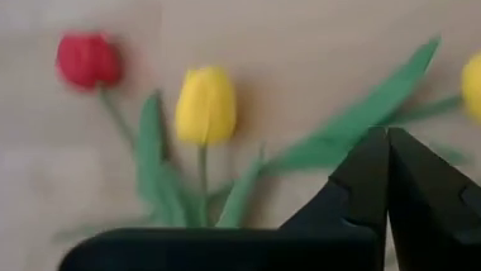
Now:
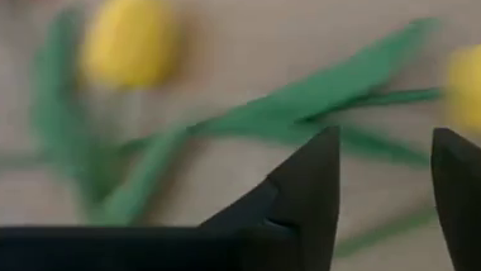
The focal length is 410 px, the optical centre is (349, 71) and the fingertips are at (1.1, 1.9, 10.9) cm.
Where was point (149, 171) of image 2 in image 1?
[234, 209]
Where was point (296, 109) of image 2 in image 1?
[344, 135]
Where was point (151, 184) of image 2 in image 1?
[239, 218]
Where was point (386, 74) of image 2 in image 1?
[408, 91]
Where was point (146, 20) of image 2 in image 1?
[215, 88]
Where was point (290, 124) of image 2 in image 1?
[342, 149]
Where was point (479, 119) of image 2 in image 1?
out of view
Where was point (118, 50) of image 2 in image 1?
[196, 116]
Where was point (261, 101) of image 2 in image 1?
[314, 135]
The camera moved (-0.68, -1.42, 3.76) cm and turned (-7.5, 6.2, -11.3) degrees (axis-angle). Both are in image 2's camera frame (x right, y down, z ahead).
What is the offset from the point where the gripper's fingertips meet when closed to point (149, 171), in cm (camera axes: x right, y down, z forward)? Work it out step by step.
Match in image 1: (234, 209)
Lens distortion: small
Without the rotation = (234, 209) rotated by (7.5, -6.2, 11.3) degrees = (169, 127)
Disparity in y = 127 - 171 = -44 px
Pixels from centre = 127 - 71 = 56 px
Depth = (focal length * move down - pixels from centre * move ahead) / disparity = (410 * (-1.42) - 56 * 3.76) / (-44) = (-582.2 - 210.56) / (-44) = -792.76 / (-44) = 18.0 cm
Right of the camera = (x - centre x) * depth / focal length = (149 - 349) * 18.0 / 410 = -8.8 cm
Down from the camera = (y - centre y) * depth / focal length = (171 - 71) * 18.0 / 410 = 4.4 cm
Offset = (right, down, depth) - fingertips = (-8.8, 4.4, 18.0) - (1.1, 1.9, 10.9) = (-9.9, 2.5, 7.1) cm
If I closed now, would that point be between the fingertips? no
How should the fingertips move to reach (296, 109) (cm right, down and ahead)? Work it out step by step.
Match in image 1: (344, 135)
Lens distortion: small
Without the rotation = (344, 135) rotated by (7.5, -6.2, 11.3) degrees = (293, 75)
Disparity in y = 75 - 109 = -34 px
Pixels from centre = 75 - 71 = 4 px
Depth = (focal length * move down - pixels from centre * move ahead) / disparity = (410 * (-1.42) - 4 * 3.76) / (-34) = (-582.2 - 15.04) / (-34) = -597.24 / (-34) = 17.6 cm
Right of the camera = (x - centre x) * depth / focal length = (296 - 349) * 17.6 / 410 = -2.3 cm
Down from the camera = (y - centre y) * depth / focal length = (109 - 71) * 17.6 / 410 = 1.6 cm
Offset = (right, down, depth) - fingertips = (-2.3, 1.6, 17.6) - (1.1, 1.9, 10.9) = (-3.4, -0.3, 6.7) cm
If I closed now, would that point be between the fingertips? no
